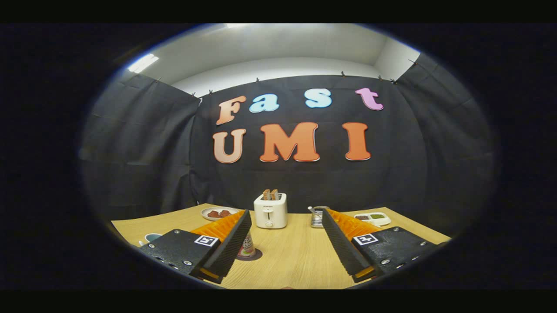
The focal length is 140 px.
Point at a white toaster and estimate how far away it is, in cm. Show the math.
Location: (271, 218)
Endpoints: (254, 211), (287, 210)
Apparent span = √((287 - 254)² + (211 - 210)²) = 33 px
True span ≈ 13.7 cm
Distance = focal length × true span / apparent span = 140 × 13.7 / 33 = 58.1 cm
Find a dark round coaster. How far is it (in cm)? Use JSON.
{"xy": [258, 255], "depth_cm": 34.3}
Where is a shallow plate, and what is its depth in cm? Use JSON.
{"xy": [206, 211], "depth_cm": 70.3}
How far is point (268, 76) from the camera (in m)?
1.247
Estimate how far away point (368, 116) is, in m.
0.785
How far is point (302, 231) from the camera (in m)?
0.529
